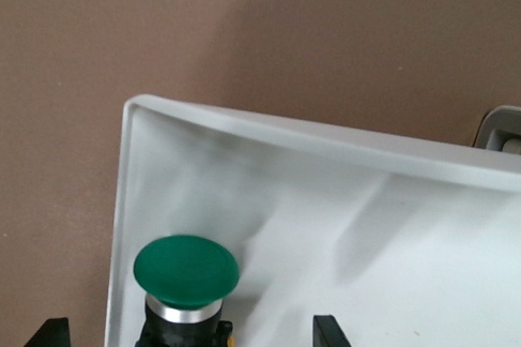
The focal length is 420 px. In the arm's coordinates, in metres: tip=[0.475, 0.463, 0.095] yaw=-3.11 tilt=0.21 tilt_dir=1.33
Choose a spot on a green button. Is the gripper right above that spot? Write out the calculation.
Green button: at (188, 272)
Spot straight below the gripper: (191, 323)
Error right in the image ≈ 0.000 m
Error up in the image ≈ 0.025 m
Image right, in the arm's axes = (cos(yaw), sin(yaw)) = (cos(-3.11), sin(-3.11)) = (-1.000, -0.032)
Image up, in the arm's axes = (-sin(yaw), cos(yaw)) = (0.032, -1.000)
Move = error right * image right + error up * image up = 0.000 * (-1.000, -0.032) + 0.025 * (0.032, -1.000) = (0.001, -0.025) m
Goal = tip + move = (0.475, 0.463) + (0.001, -0.025) = (0.476, 0.438) m
Length of the move = sqrt(0.001^2 + (-0.025)^2) = 0.025 m
Lined up (within 0.02 m)? 0.025 >= 0.02, so no
